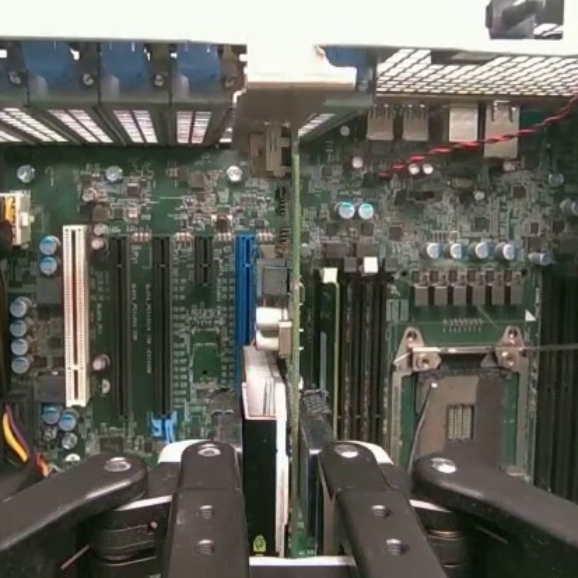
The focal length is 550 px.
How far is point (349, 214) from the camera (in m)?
0.274
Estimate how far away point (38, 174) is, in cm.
26.5
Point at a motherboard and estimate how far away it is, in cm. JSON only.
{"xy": [150, 266], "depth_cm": 27.2}
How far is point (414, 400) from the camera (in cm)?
28.8
